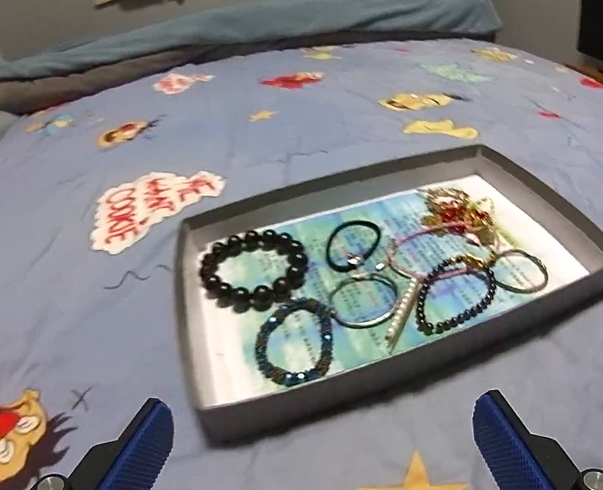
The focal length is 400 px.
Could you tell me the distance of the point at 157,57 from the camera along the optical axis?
1.007 meters

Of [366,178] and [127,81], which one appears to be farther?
[127,81]

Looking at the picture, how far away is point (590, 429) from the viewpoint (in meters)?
0.159

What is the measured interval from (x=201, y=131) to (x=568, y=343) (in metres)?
0.548

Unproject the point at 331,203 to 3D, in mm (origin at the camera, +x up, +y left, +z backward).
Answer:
(37, -26, -356)

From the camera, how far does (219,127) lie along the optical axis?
59.2 centimetres

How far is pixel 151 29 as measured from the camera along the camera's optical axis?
1.016m

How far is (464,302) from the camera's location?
253 millimetres

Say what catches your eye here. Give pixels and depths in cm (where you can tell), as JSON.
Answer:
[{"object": "black large-bead bracelet", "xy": [253, 270]}, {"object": "blue bead bracelet", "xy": [294, 343]}, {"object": "dark purple bead bracelet", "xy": [457, 296]}, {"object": "pearl-studded bar", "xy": [402, 314], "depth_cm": 24.8}, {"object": "bed", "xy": [260, 154], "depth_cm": 48.2}, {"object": "black cord band", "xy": [356, 247]}]

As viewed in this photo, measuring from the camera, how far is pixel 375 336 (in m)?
0.242

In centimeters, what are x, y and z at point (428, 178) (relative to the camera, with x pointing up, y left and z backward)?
(6.5, -12.0, -36.9)

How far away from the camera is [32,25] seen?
1643mm

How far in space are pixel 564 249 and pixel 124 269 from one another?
0.370 metres

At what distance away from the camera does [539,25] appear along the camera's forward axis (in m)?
1.594

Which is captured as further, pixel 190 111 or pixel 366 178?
pixel 190 111

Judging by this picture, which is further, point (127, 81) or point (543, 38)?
point (543, 38)

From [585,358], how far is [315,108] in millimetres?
527

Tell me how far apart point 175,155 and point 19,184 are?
28.3 cm
